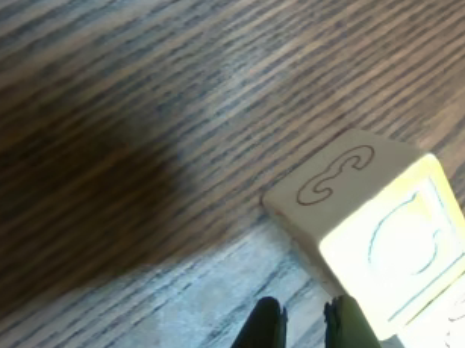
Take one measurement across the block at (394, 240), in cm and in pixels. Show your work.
Actual size ~ 4.1 cm
Edge pixels: (322, 148), (436, 295)
Apparent size = sqrt((436 - 322)**2 + (295 - 148)**2) = 186 px
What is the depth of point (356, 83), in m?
0.120
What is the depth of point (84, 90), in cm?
9.4
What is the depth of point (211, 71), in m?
0.104
